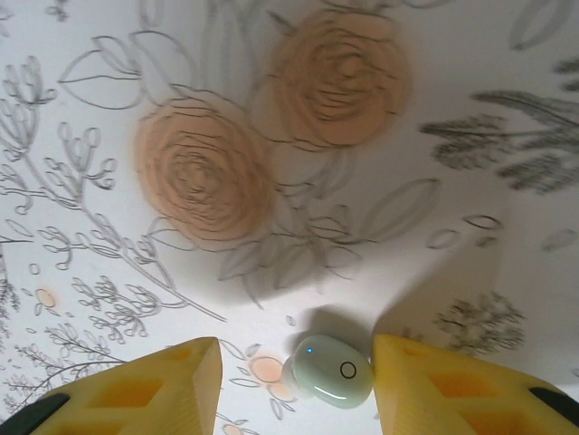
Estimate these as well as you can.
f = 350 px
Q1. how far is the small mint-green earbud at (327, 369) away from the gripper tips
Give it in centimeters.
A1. approx 0.9 cm

